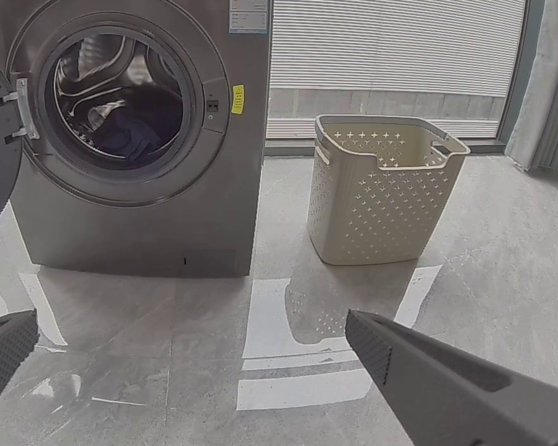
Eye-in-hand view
<question>Is the spot at 349,50 nearer than 500 mm to the camera or not? Return a boolean.</question>
<answer>false</answer>
<question>Quick one: depth of the spot at 173,398?</question>
<answer>596 mm</answer>
<question>Depth check: is the spot at 397,122 in front of the spot at 406,18 from the camera's point of view? Return a boolean.</question>
<answer>true</answer>
<question>Estimate depth: the spot at 165,142.</question>
<answer>637 mm</answer>
<question>Guess how far the spot at 228,328 is from the lens.</question>
<answer>746 mm</answer>
<question>Work out how far the spot at 173,398 is from the spot at 103,252.</question>
<answer>380 mm</answer>
